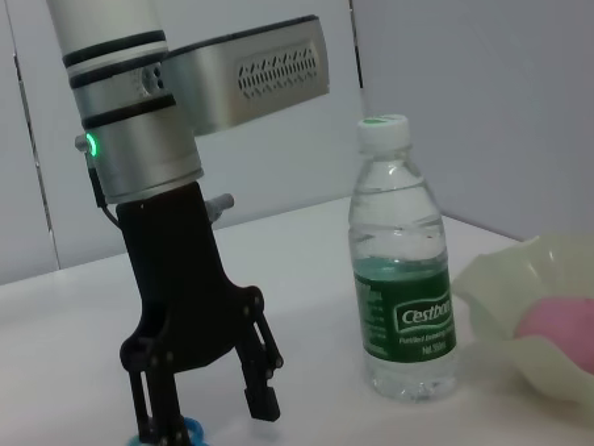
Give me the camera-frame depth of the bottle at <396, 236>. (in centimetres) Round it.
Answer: approximately 49 cm
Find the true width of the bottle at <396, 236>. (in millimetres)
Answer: approximately 59 mm
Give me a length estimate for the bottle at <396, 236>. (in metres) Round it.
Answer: approximately 0.18 m
